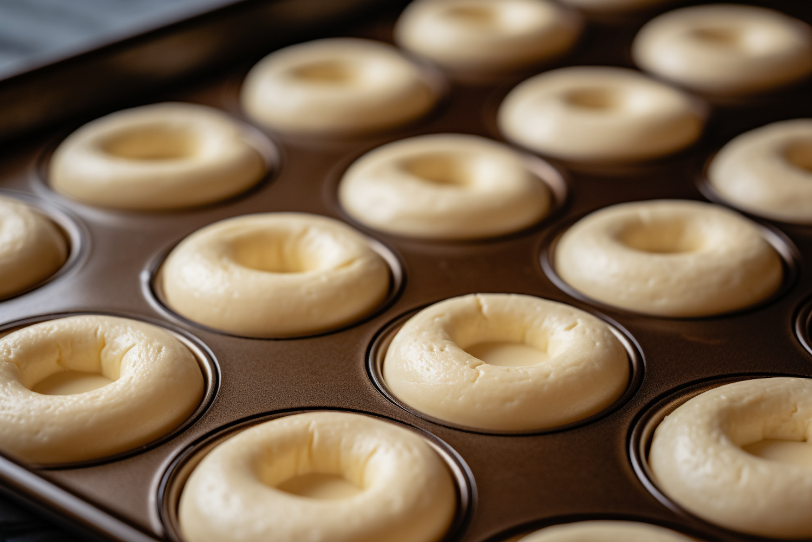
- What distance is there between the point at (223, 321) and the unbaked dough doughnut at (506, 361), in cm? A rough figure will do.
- My estimate is 8 centimetres.
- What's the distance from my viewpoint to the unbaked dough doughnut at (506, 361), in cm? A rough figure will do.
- The unbaked dough doughnut at (506, 361) sits about 35 centimetres away.
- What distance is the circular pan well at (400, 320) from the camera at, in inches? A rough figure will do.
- Maybe 14 inches.
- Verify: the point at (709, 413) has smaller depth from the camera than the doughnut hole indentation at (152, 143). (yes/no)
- yes
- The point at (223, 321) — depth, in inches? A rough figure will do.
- Around 14 inches.
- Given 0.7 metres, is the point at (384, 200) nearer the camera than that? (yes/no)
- yes
